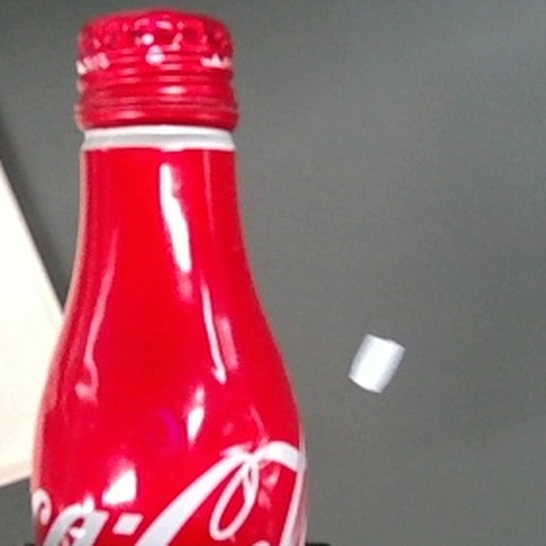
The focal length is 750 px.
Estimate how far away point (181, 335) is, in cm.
12.4
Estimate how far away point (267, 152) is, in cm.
39.1
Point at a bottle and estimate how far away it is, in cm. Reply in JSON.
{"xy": [168, 469], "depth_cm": 12.0}
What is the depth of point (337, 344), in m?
0.420
